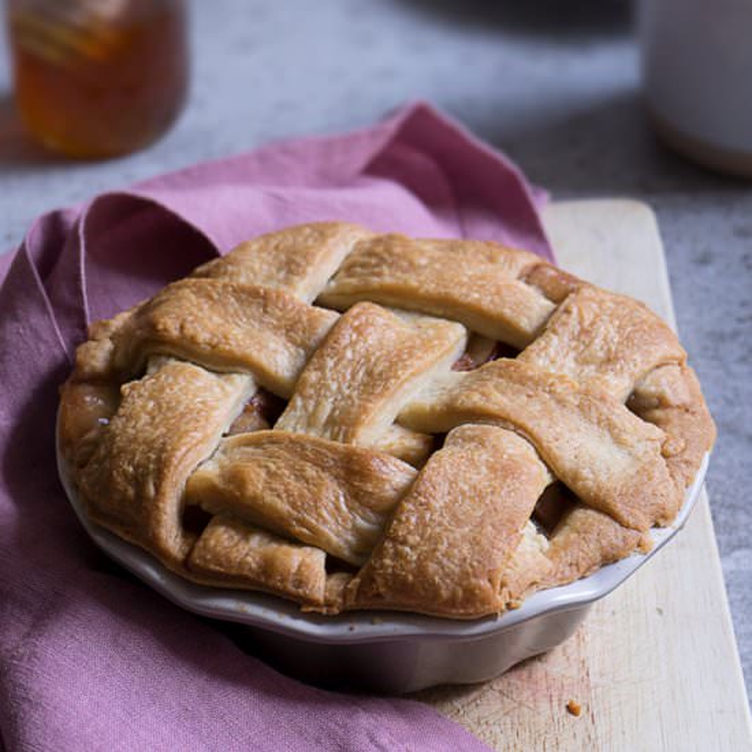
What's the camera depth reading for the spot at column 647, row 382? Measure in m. ~0.650 m
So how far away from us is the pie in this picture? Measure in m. ~0.628 m
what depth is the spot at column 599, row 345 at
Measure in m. ~0.651 m
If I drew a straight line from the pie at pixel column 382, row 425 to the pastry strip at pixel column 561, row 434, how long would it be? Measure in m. ~0.062 m
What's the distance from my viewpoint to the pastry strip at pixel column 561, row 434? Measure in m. ~0.617 m
